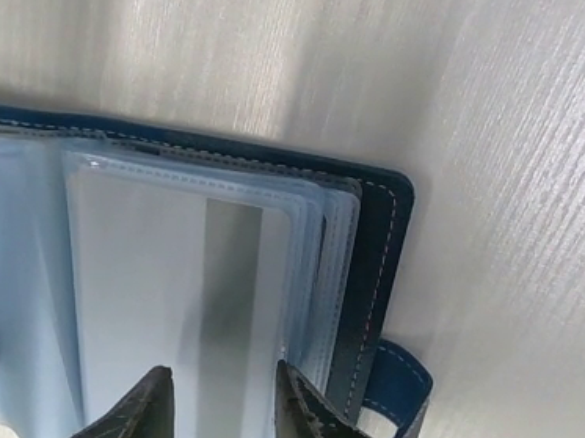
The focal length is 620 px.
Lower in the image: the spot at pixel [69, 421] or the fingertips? the spot at pixel [69, 421]
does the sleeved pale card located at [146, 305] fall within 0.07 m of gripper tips yes
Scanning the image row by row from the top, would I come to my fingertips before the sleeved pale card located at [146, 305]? no
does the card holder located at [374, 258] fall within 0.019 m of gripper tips no
